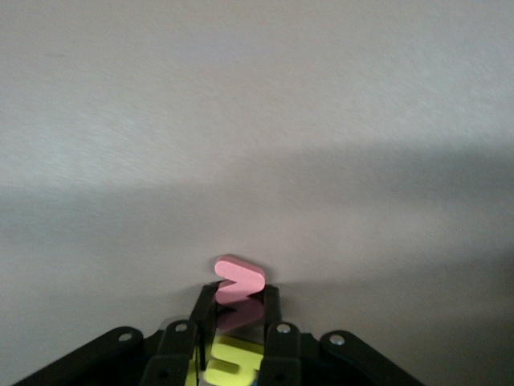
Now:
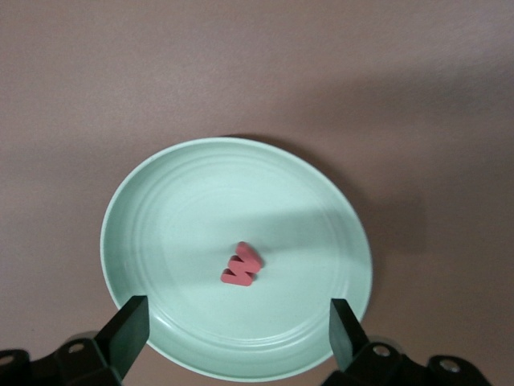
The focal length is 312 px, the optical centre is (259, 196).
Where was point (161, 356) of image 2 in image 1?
out of view
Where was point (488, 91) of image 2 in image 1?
out of view
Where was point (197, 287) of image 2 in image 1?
out of view
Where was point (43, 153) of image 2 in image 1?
out of view
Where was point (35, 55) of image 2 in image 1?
out of view
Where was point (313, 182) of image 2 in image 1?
out of view
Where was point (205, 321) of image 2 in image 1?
out of view
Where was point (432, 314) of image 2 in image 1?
out of view
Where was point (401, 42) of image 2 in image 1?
out of view
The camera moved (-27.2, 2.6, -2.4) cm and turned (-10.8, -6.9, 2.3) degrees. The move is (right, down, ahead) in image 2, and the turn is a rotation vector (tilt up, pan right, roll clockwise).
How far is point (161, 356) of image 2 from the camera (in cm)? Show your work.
Match in image 1: out of view, so can't triangulate
Estimated depth ≈ 29.6 cm
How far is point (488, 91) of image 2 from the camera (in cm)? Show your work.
Match in image 1: out of view, so can't triangulate
Estimated depth ≈ 19.1 cm
